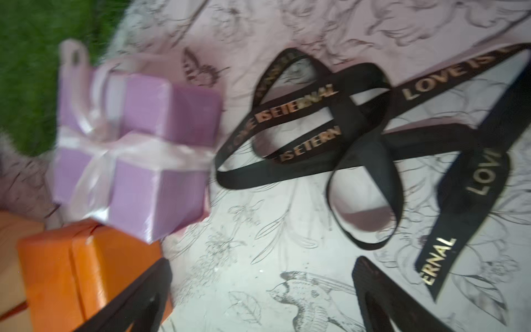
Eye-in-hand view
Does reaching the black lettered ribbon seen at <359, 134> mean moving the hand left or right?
Right
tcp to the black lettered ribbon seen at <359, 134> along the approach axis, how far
~4 inches
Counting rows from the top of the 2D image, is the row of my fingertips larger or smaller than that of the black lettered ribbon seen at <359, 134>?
Larger
